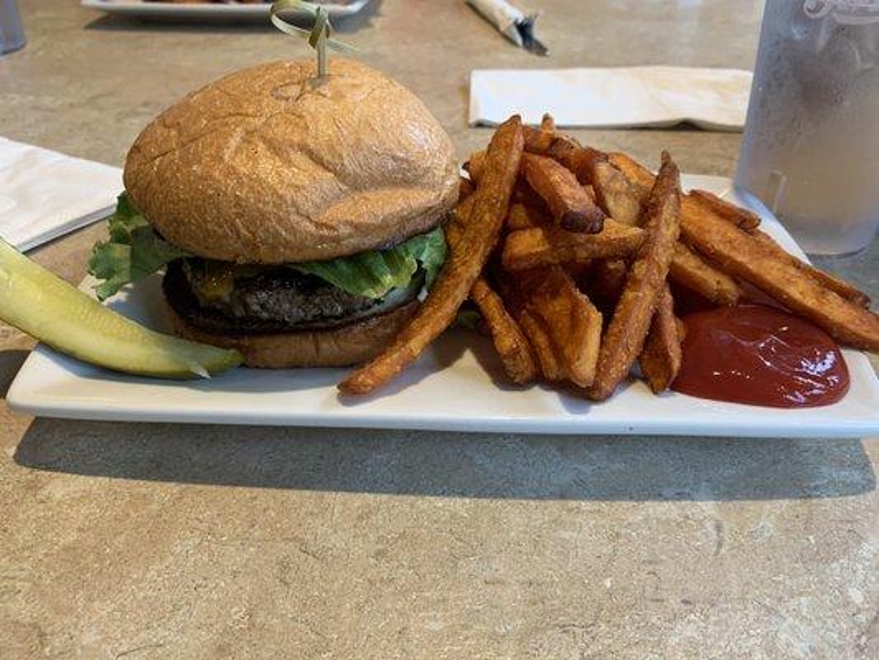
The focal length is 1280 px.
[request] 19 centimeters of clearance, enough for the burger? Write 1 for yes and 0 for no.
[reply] 1
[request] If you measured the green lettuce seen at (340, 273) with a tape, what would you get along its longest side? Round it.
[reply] ~12 centimeters
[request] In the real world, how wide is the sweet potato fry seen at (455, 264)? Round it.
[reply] ~1 centimeter
